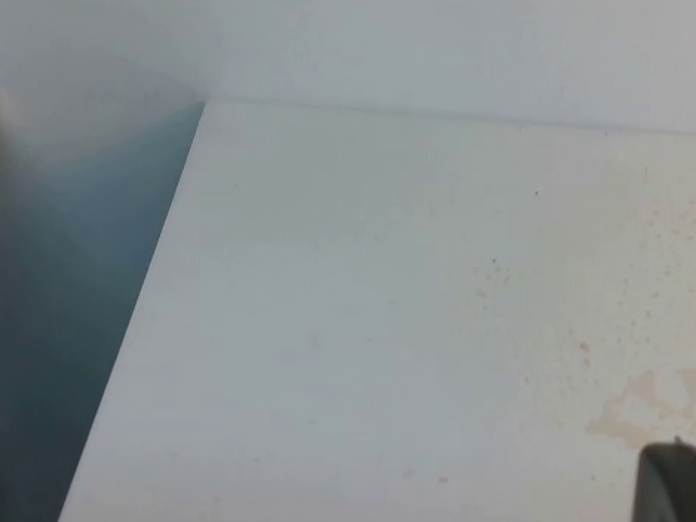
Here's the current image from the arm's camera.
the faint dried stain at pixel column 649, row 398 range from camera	40.0 centimeters
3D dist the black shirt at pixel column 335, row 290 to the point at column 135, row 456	not in frame
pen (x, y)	pen not visible
